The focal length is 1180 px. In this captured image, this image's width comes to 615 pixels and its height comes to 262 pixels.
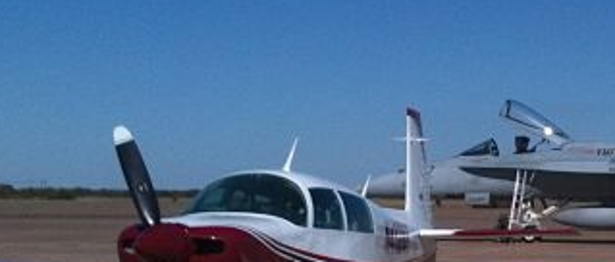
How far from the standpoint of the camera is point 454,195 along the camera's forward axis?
130ft

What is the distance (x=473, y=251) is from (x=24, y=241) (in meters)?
12.0

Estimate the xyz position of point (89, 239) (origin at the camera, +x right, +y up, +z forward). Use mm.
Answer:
(-5998, -3025, 33284)

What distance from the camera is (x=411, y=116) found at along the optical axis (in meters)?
12.9

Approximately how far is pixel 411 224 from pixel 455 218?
132 ft

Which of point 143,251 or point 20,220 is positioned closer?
point 143,251

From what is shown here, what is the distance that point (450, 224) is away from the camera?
1722 inches

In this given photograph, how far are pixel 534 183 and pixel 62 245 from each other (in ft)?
43.2

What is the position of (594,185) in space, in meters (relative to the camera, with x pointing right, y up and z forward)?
(8.01, -1.52, 32.38)

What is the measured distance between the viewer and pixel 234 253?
323 inches

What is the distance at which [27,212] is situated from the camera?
63590mm

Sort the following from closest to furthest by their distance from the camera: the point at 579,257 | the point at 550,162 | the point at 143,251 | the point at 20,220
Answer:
the point at 143,251 → the point at 579,257 → the point at 550,162 → the point at 20,220

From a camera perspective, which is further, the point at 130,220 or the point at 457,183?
the point at 130,220

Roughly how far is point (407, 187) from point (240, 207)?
404cm

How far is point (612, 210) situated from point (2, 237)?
17023 millimetres

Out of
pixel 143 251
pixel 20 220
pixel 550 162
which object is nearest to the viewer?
pixel 143 251

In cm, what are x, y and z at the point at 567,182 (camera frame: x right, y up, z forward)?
(734, -143, 3283)

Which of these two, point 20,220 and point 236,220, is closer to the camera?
point 236,220

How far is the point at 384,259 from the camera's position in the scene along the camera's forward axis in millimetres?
10546

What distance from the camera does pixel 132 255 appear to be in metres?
7.94

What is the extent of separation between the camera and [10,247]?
94.9 feet

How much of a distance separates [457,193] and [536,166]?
6116mm

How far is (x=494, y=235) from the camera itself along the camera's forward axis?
37.5 feet
